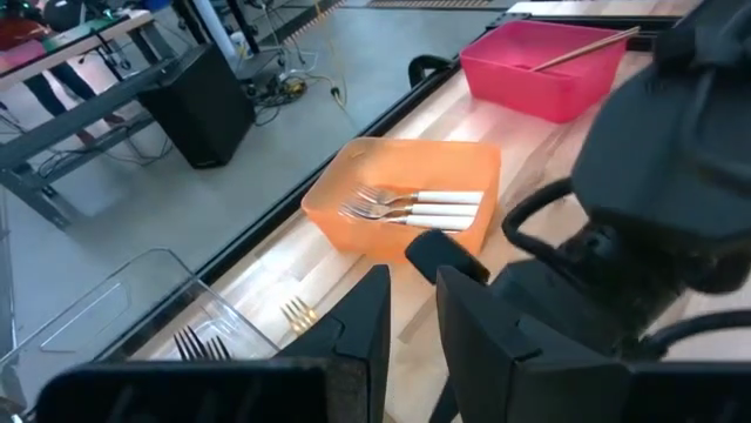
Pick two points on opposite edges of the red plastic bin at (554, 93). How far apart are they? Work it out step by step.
Real span ≈ 19.7 cm
Opposite edges: (461, 61), (613, 80)
Span in the image = √((613 - 461)² + (80 - 61)²) = 153 px
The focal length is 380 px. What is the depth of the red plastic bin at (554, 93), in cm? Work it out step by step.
Depth = focal length × real span / span in the image = 380 × 19.7 / 153 = 48.9 cm
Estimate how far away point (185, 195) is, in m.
2.33
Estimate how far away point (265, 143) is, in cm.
251.2
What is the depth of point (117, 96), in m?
2.30
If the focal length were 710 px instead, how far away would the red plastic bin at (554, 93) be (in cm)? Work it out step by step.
Depth = focal length × real span / span in the image = 710 × 19.7 / 153 = 91.4 cm
